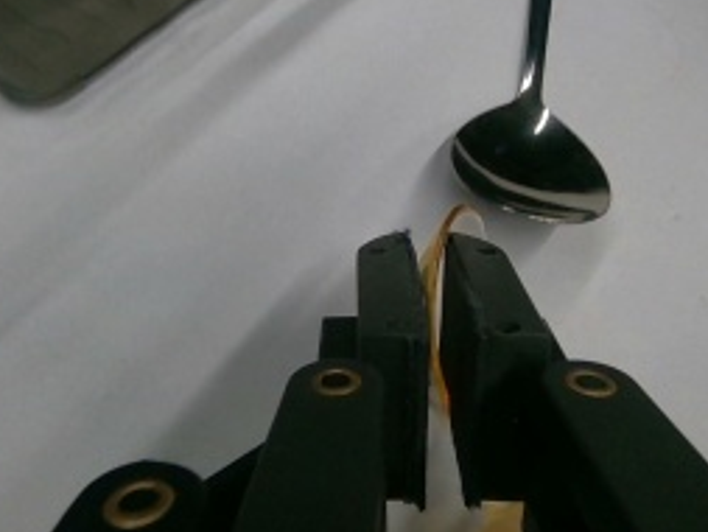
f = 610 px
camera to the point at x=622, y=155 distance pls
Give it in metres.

Approximately 0.152 metres.

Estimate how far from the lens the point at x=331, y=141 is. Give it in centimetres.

14.6 centimetres, roughly.

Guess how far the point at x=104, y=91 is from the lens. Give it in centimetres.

Depth: 14.6 centimetres.

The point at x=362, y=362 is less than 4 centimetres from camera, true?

No

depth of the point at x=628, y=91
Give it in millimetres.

Its depth is about 162 millimetres.

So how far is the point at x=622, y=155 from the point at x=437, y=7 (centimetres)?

Roughly 6.6 centimetres.

